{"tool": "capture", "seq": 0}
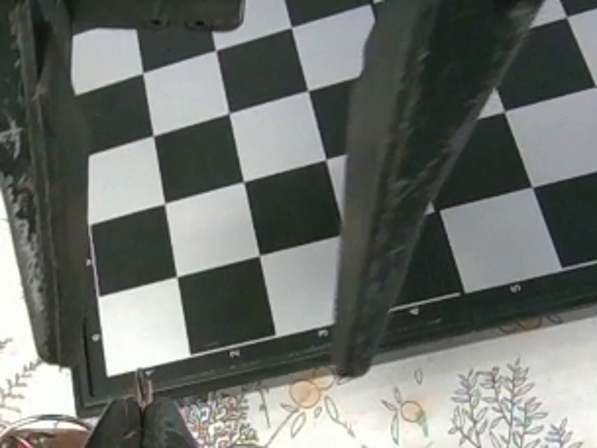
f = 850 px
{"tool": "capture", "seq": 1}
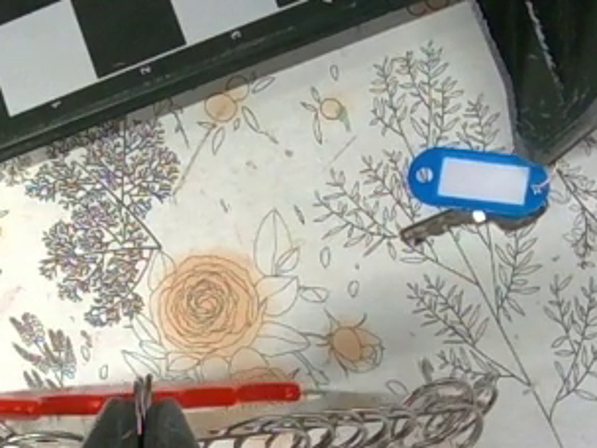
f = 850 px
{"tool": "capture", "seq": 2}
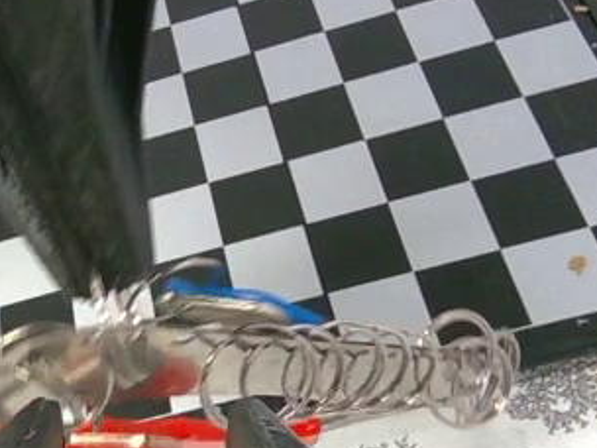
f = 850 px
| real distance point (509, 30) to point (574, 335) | 15.7cm |
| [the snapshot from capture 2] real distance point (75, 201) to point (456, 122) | 29.7cm |
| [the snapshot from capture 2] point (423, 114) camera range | 40.4cm |
